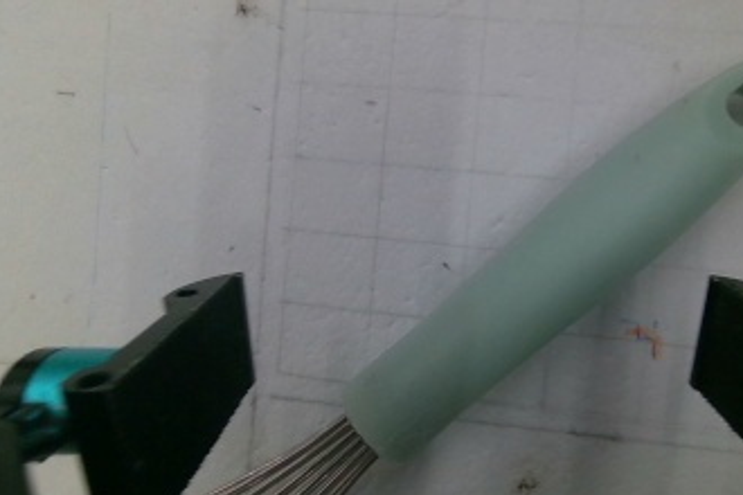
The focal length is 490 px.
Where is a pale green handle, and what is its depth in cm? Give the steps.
Location: (624, 210)
Endpoints: (549, 205), (616, 284)
Size in pixels = √((616 - 549)² + (284 - 205)²) = 104 px
Actual size ≈ 2.3 cm
Distance from the camera = focal length · actual size / size in pixels = 490 · 2.3 / 104 = 10.8 cm
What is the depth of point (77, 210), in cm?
14.1
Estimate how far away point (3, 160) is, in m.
0.143
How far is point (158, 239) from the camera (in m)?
0.139
